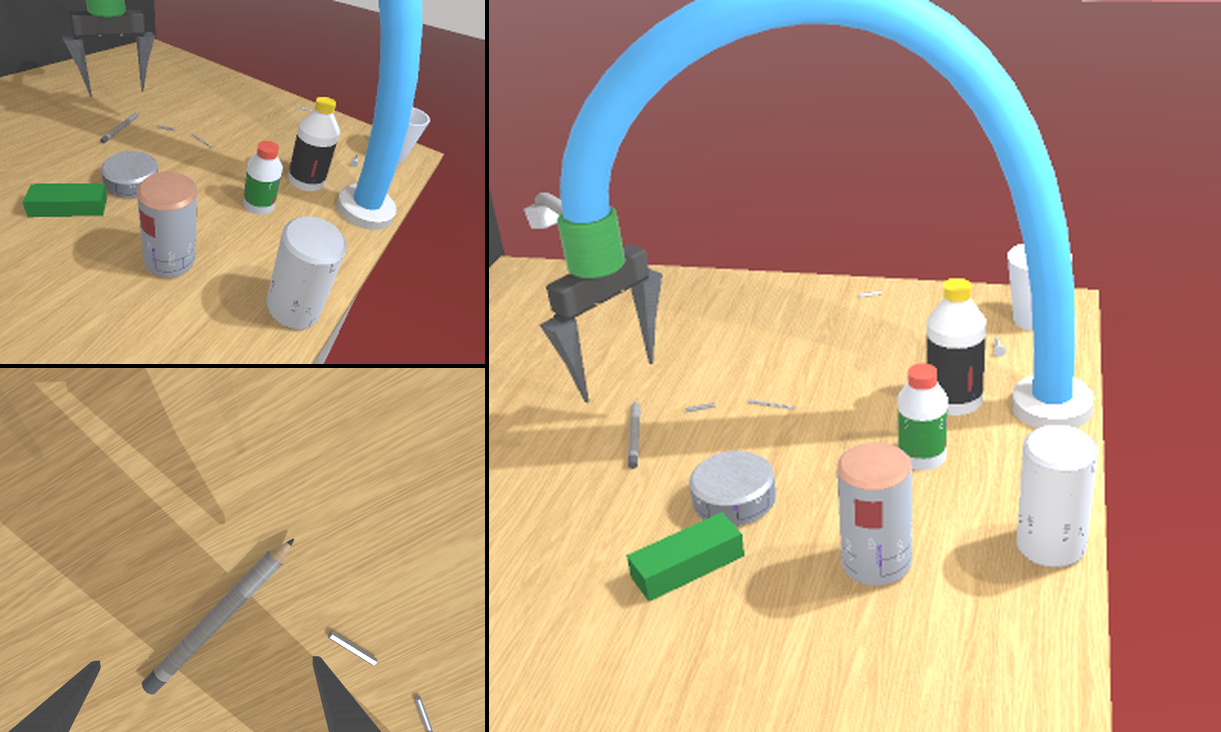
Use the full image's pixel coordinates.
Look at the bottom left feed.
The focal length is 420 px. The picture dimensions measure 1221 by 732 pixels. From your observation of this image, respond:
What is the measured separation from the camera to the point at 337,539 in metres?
0.228

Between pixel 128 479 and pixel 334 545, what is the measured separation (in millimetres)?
116

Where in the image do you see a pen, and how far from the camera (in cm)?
(216, 618), 23.1 cm

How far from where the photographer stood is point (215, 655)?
250 millimetres

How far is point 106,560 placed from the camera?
0.232 meters

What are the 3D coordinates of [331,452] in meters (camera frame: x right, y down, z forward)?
(0.046, -0.050, 0.215)

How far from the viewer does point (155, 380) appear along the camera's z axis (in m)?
0.204

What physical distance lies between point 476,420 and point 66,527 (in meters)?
0.219

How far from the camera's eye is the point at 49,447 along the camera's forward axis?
0.701 ft

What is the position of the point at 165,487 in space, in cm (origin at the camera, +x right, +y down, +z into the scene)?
(-4.0, -3.3, 22.0)

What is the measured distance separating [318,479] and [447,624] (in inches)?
4.59

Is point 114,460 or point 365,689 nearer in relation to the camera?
point 114,460

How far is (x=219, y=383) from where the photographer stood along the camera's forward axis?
20.5 centimetres

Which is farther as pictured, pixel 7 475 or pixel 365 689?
pixel 365 689

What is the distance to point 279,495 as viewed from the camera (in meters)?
0.221

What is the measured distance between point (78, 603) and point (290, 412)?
15.6cm

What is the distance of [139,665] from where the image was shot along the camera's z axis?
252mm
